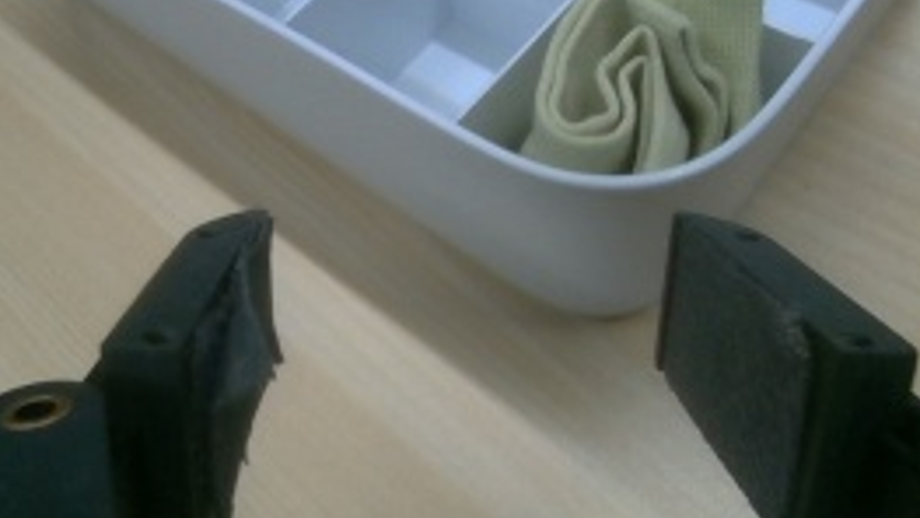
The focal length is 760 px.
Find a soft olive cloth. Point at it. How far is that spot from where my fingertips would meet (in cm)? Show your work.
Where the fingertips would meet: at (457, 257), depth: about 11.2 cm
Soft olive cloth: at (648, 85), depth: about 16.7 cm
Ahead = object depth - fingertip depth = 16.7 - 11.2 = 5.5 cm
Right of the fingertips: about 4.7 cm
Down from the fingertips: about -3.5 cm
Straight-line distance = sqrt(ahead^2 + right^2 + down^2) = sqrt(5.5^2 + 4.7^2 + (-3.5)^2) = 8.0 cm
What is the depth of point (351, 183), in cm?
25.0
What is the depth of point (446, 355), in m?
0.214
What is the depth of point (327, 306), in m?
0.229
